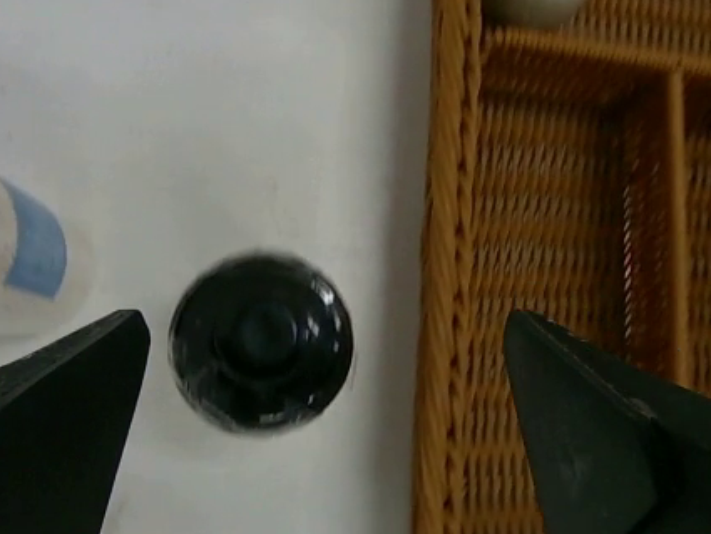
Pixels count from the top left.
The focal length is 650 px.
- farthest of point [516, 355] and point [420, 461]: Point [420, 461].
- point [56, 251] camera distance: 25.6 cm.
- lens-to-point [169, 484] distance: 29.6 cm.
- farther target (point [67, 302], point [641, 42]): Point [641, 42].
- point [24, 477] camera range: 9.4 cm.
